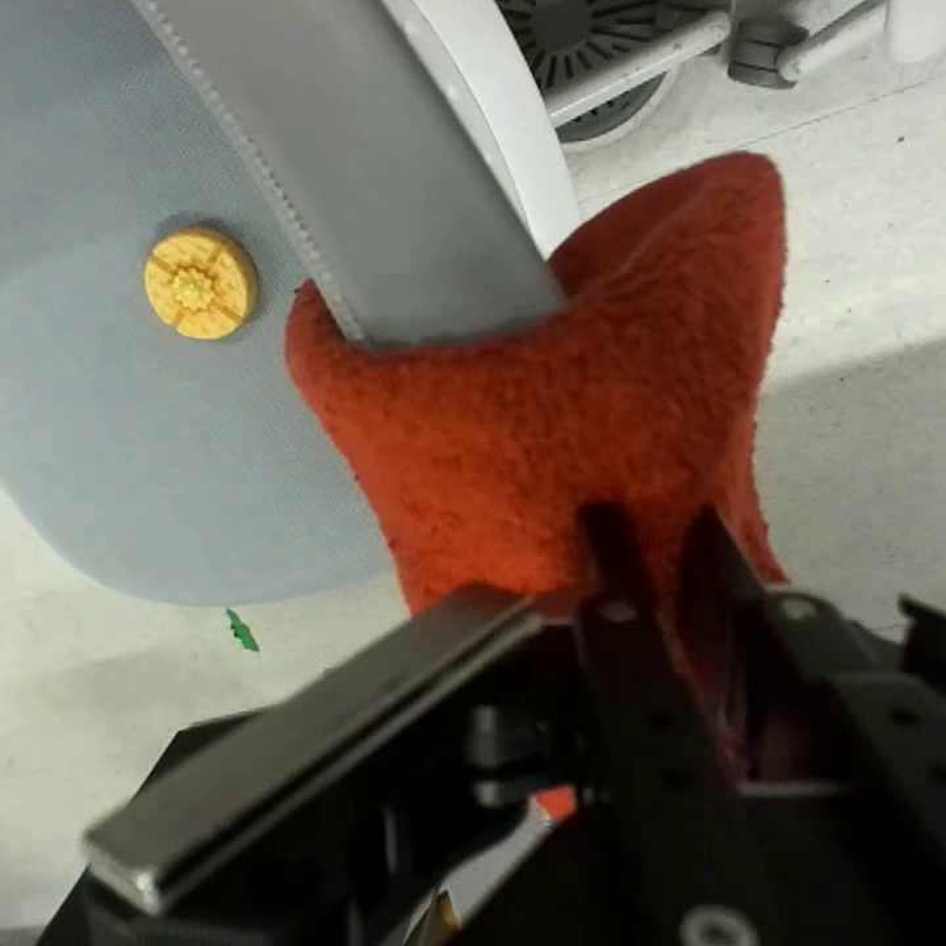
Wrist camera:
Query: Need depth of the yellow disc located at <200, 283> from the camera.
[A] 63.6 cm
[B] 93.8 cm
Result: A
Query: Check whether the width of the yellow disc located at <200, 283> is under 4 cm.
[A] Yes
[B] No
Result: B
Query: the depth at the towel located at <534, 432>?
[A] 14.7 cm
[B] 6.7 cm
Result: A
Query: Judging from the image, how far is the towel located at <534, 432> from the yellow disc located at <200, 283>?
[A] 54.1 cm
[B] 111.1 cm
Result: A
